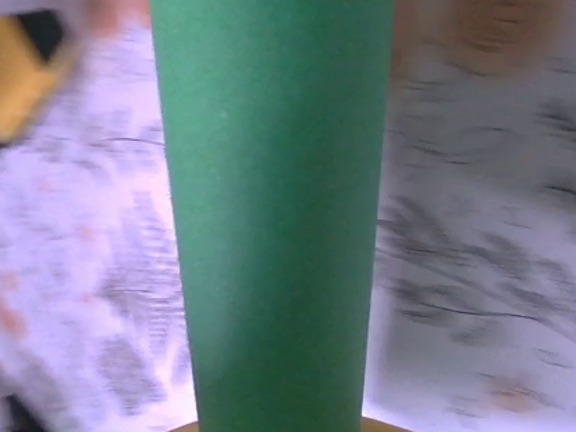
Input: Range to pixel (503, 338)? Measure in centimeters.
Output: I'd estimate 14.4 cm.
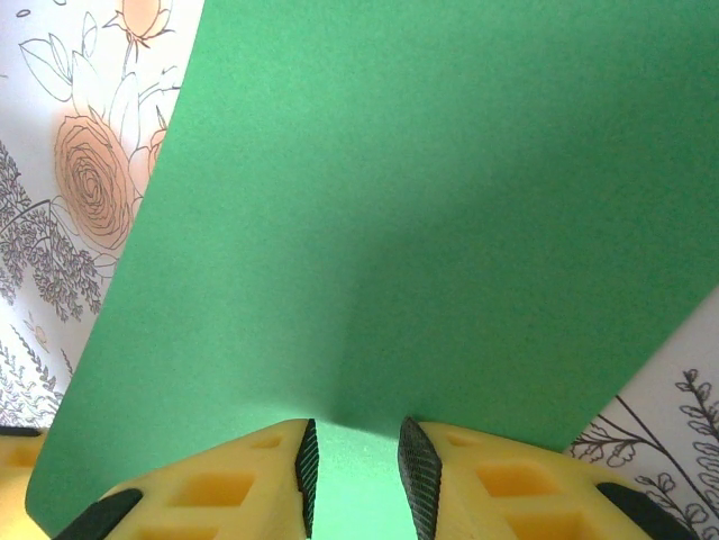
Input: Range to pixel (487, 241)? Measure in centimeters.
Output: I'd estimate 7.1 cm.
